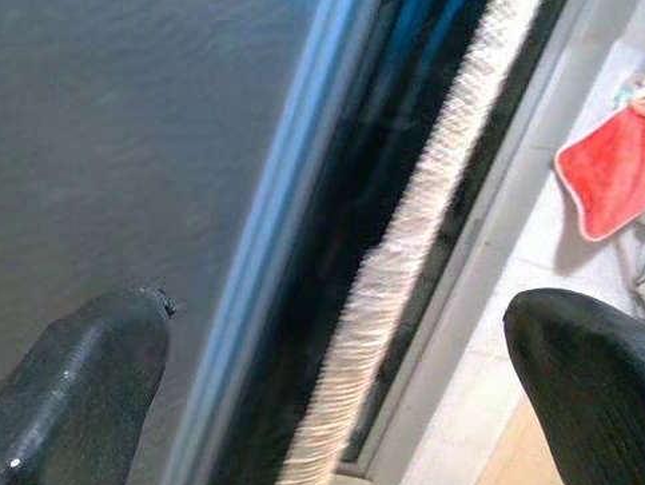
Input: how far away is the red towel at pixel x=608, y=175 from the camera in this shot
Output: Looks like 1100 millimetres.
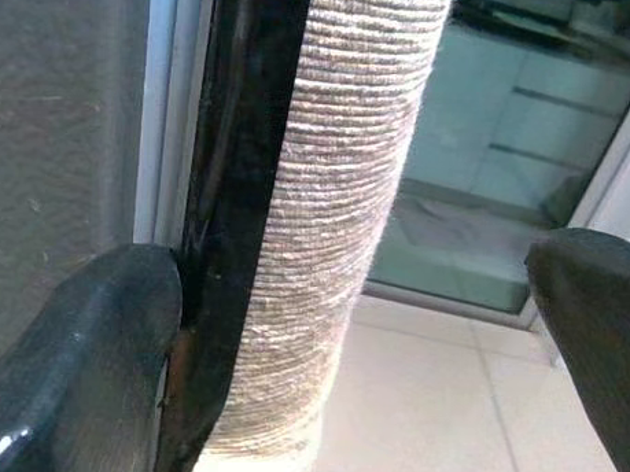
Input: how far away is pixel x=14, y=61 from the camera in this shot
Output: Looks like 81 millimetres.
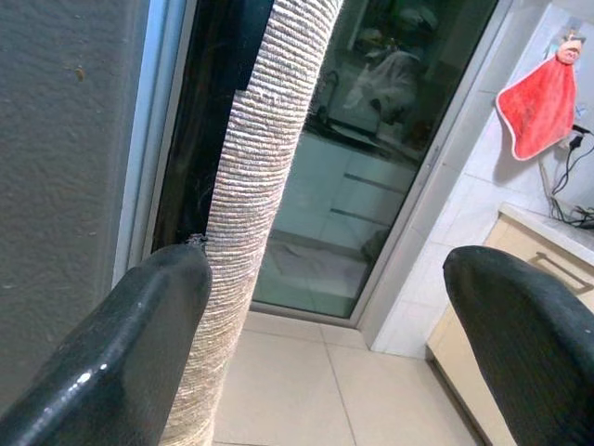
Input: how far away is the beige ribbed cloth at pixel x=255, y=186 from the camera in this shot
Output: Looks like 103 millimetres.
